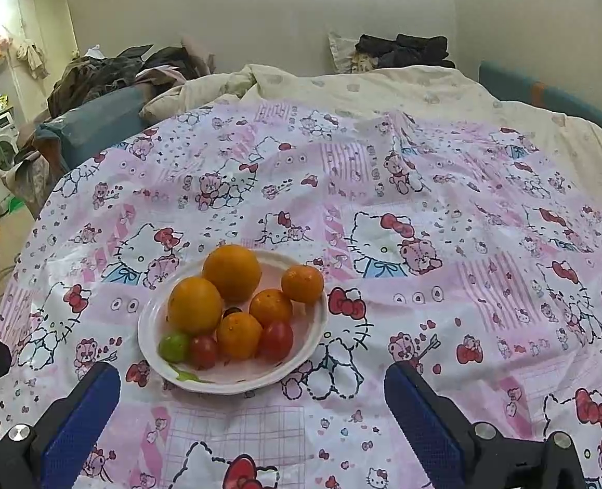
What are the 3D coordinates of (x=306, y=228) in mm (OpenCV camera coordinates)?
(8, -23, 453)

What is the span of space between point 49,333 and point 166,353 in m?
0.171

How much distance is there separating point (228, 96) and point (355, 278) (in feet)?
2.565

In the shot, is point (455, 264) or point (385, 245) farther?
point (385, 245)

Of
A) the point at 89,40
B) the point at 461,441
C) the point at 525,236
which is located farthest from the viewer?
the point at 89,40

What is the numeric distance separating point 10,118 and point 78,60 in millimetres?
2127

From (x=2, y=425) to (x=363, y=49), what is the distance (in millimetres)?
1723

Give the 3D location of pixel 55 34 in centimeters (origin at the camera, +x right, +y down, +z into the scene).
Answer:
(-234.0, -228.4, 201.5)

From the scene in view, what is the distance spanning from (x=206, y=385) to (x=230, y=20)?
63.19 inches

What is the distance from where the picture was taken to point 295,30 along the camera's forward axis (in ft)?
4.391

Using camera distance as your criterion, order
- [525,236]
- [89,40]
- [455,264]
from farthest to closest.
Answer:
1. [89,40]
2. [525,236]
3. [455,264]

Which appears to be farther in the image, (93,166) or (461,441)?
(93,166)

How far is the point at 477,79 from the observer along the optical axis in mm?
1349

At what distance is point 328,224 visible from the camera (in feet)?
1.513

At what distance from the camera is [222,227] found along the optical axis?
0.451 m

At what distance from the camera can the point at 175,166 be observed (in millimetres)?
598

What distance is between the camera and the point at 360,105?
0.961 m

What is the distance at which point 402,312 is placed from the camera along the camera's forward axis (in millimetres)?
315

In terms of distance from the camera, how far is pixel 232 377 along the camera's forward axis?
0.895ft

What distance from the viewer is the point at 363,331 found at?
0.990 feet

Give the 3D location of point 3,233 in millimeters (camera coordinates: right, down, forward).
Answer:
(-2061, -140, 1530)

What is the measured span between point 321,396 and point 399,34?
5.614 feet

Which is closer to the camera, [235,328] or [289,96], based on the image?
[235,328]
